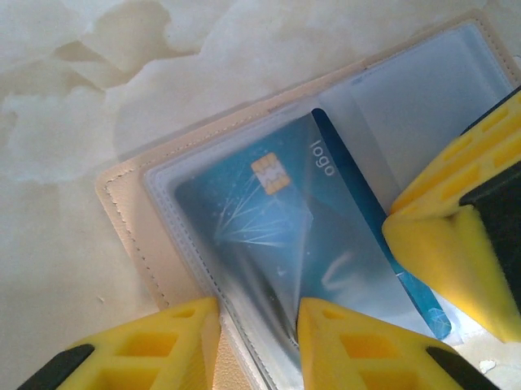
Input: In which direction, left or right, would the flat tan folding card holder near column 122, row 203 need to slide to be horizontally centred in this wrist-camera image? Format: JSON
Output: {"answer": "right"}
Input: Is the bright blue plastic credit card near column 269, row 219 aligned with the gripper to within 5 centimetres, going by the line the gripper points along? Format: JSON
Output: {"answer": true}
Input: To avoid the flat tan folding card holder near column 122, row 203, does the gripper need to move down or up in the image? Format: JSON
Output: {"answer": "down"}
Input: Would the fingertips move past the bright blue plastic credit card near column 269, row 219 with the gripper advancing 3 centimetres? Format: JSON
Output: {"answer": true}
